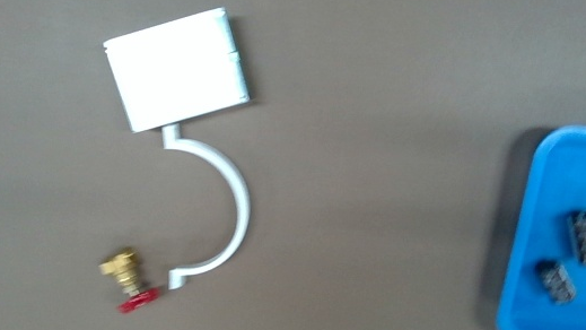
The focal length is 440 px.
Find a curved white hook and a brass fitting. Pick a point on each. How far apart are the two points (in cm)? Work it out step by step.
Curved white hook: pixel (199, 148), depth: about 49.3 cm
Brass fitting: pixel (123, 266), depth: about 53.2 cm
Difference across the image: about 17.1 cm
Depth difference = 53.2 - 49.3 = 3.9 cm
Total distance = sqrt(difference across the image^2 + depth difference^2) = sqrt(17.1^2 + 3.9^2) = 17.5 cm
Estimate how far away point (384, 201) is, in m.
0.52
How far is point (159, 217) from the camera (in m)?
0.54
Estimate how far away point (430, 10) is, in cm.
47.0
